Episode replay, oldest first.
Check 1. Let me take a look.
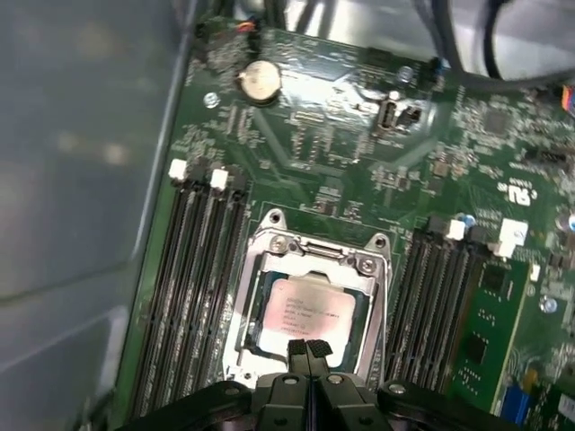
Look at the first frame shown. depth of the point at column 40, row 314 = 11.9 cm.
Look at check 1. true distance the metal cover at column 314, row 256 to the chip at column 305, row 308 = 2.6 cm.
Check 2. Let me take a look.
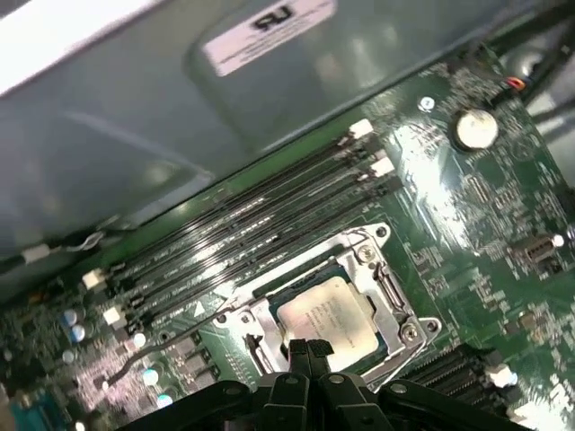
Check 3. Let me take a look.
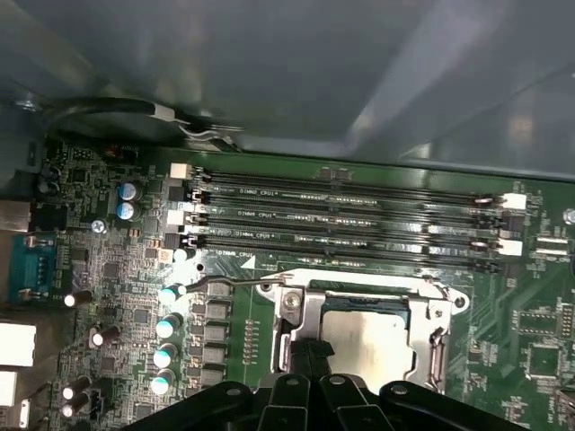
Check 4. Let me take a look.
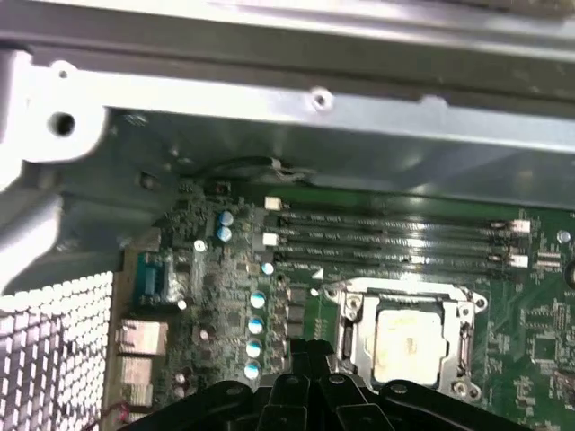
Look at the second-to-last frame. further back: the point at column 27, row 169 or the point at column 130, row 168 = The point at column 130, row 168.
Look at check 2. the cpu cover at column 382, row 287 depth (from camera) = 17.9 cm.
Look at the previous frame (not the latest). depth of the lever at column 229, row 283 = 17.0 cm.
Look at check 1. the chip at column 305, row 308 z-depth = 17.9 cm.
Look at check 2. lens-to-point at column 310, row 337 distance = 17.8 cm.
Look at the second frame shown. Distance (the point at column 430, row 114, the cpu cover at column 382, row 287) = 9.2 cm.
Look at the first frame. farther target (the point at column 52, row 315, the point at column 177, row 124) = The point at column 177, row 124.
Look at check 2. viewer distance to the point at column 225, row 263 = 18.5 cm.
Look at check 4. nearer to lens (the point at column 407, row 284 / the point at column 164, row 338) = The point at column 164, row 338.
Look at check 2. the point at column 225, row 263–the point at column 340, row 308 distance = 6.3 cm.
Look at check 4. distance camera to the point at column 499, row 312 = 22.3 cm.
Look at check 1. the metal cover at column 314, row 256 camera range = 18.0 cm.
